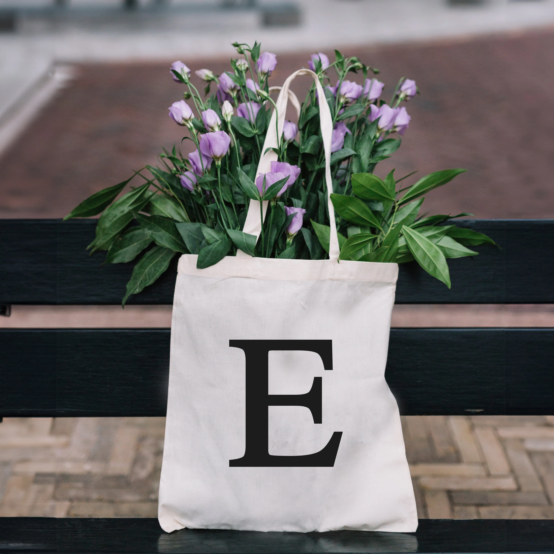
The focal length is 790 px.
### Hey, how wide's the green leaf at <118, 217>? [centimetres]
4.1 cm.

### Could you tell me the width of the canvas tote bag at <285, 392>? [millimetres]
314 mm.

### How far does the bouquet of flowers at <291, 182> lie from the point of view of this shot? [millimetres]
1120 mm.

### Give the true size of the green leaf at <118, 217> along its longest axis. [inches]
5.5 in.

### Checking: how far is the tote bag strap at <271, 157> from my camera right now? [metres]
1.152 m.

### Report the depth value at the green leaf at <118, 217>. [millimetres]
1213 mm.

